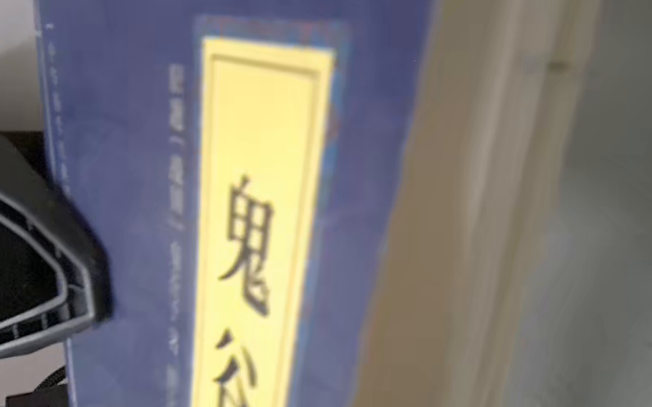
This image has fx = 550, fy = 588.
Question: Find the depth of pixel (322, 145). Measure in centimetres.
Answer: 6.4 cm

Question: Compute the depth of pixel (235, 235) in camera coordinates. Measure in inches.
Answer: 3.2 in

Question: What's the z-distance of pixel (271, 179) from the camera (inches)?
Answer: 2.8 in

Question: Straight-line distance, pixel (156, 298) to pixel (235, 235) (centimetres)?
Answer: 3.4 cm

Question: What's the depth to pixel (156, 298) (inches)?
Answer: 4.2 in

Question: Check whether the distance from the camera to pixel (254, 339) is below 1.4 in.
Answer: No

